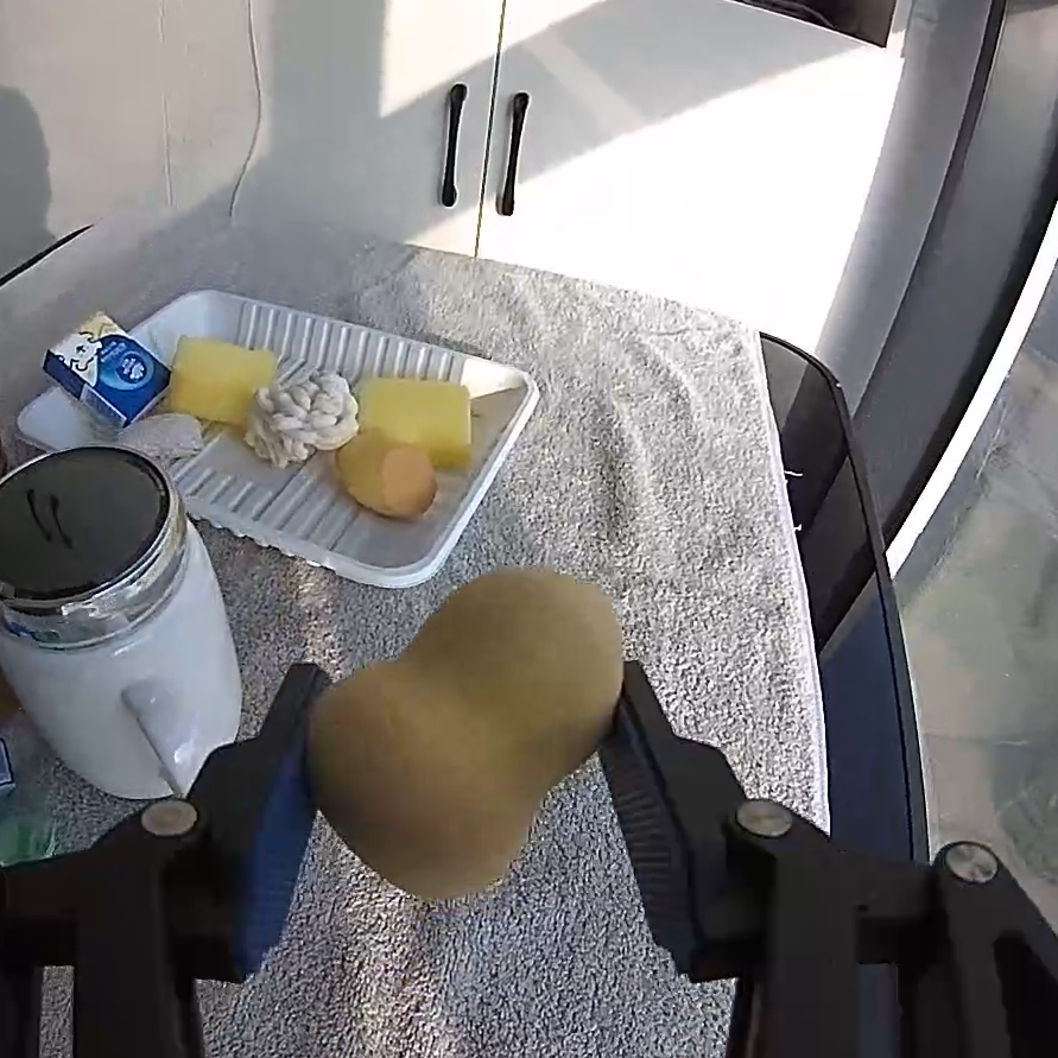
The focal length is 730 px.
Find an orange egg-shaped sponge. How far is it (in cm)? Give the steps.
Position in the image: (390, 475)
Opposite edges: (333, 453), (436, 494)
Size in pixels = √((436 − 333)² + (494 − 453)²) = 111 px
Actual size ≈ 5.9 cm
Depth = focal length × actual size / size in pixels = 730 × 5.9 / 111 = 38.8 cm
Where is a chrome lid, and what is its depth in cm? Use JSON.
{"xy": [105, 623], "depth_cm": 19.6}
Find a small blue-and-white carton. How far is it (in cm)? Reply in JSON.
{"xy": [107, 368], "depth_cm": 40.4}
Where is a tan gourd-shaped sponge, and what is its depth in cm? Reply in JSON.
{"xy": [473, 766], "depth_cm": 9.5}
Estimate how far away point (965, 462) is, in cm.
67.4
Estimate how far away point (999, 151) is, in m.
0.465
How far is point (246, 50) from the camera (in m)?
0.648
